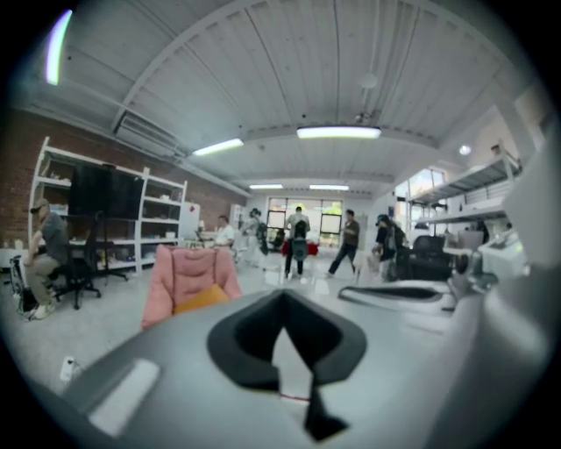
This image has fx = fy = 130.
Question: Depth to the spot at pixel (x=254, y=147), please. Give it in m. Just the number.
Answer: 2.74

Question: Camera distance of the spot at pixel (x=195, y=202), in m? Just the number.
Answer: 3.67

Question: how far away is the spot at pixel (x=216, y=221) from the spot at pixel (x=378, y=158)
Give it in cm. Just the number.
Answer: 525

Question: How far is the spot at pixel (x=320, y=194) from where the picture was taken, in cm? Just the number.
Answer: 497

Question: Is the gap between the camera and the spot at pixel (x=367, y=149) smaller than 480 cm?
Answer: yes

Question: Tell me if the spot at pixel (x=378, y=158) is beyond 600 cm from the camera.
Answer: no

